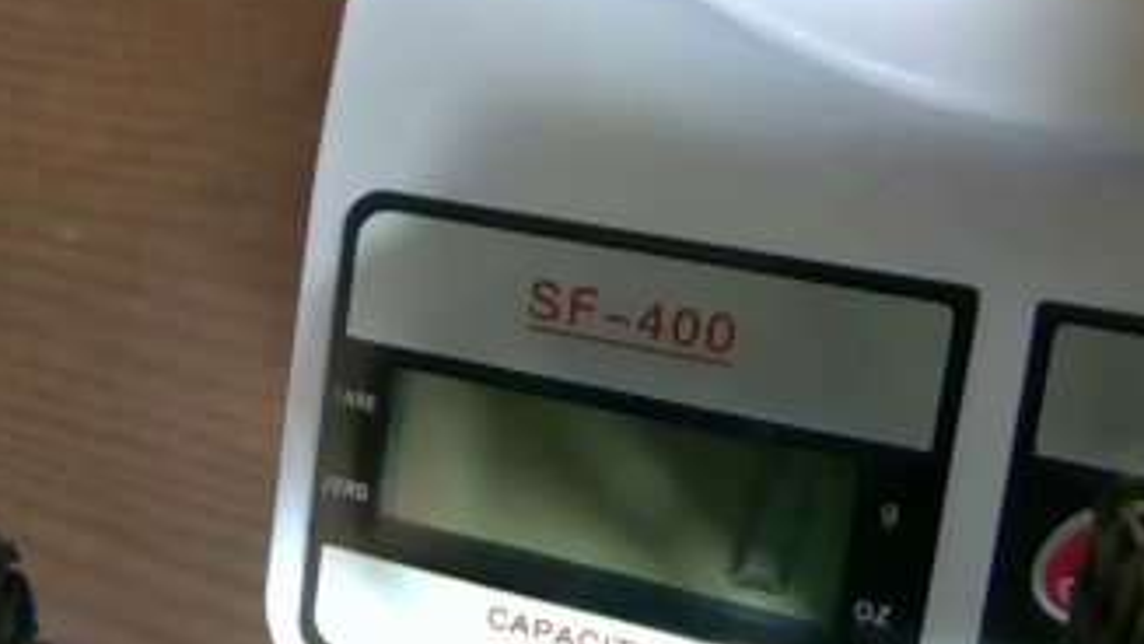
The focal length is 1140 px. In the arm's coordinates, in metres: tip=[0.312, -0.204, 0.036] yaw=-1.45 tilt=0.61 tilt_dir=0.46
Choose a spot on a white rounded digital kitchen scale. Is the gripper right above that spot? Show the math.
White rounded digital kitchen scale: pixel (757, 330)
Going straight down, the gripper lands at: (604, 530)
Gap right in the image ≈ 0.017 m
Gap up in the image ≈ 0.021 m
Image right, in the arm's axes = (cos(yaw), sin(yaw)) = (cos(-1.45), sin(-1.45)) = (0.121, -0.993)
Image up, in the arm's axes = (-sin(yaw), cos(yaw)) = (0.993, 0.121)
Move = gap right × image right + gap up × image up = 0.017 × (0.121, -0.993) + 0.021 × (0.993, 0.121) = (0.023, -0.014) m
Goal = tip + move = (0.312, -0.204) + (0.023, -0.014) = (0.335, -0.218) m
Length of the move = √(0.023² + (-0.014)²) = 0.027 m
Lined up (within 0.02 m)? 0.027 ≥ 0.02, so no
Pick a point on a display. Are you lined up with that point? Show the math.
Display: pixel (701, 512)
Going straight down, the gripper lands at: (604, 530)
Gap right in the image ≈ 0.010 m
Gap up in the image ≈ 0.002 m
Image right, in the arm's axes = (cos(yaw), sin(yaw)) = (cos(-1.45), sin(-1.45)) = (0.121, -0.993)
Image up, in the arm's axes = (-sin(yaw), cos(yaw)) = (0.993, 0.121)
Move = gap right × image right + gap up × image up = 0.010 × (0.121, -0.993) + 0.002 × (0.993, 0.121) = (0.003, -0.010) m
Goal = tip + move = (0.312, -0.204) + (0.003, -0.010) = (0.315, -0.214) m
Length of the move = √(0.003² + (-0.010)²) = 0.010 m
Lined up (within 0.02 m)? 0.010 < 0.02, so yes
